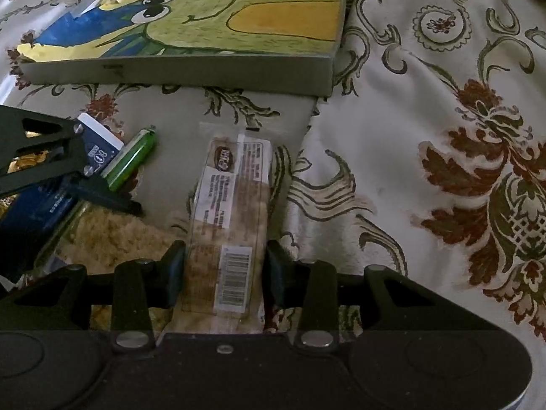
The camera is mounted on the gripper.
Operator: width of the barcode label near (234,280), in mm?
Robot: 12
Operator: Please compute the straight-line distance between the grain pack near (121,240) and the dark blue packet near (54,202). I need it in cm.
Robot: 6.7
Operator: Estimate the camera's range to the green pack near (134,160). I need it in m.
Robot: 0.227
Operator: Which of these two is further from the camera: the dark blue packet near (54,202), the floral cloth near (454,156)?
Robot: dark blue packet
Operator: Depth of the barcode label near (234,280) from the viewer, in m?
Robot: 0.121
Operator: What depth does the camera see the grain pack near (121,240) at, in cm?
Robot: 18.0
